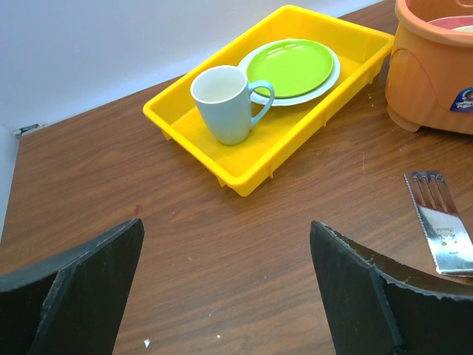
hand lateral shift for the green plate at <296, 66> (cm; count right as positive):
10.8
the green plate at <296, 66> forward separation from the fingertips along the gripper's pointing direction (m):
0.399
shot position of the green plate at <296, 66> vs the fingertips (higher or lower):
higher
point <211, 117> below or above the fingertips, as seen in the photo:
above
